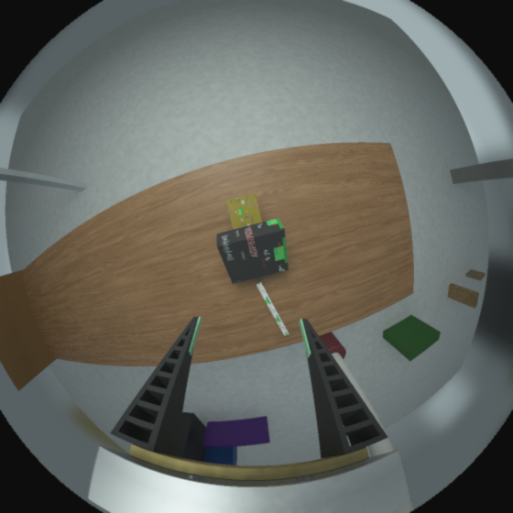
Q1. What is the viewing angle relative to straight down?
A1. 9 deg.

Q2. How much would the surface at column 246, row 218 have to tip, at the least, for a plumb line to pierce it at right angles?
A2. 0 deg.

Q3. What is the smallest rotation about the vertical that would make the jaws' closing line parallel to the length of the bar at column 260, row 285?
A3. 61 deg.

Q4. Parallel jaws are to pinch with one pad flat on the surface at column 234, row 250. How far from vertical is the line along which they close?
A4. 33 deg.

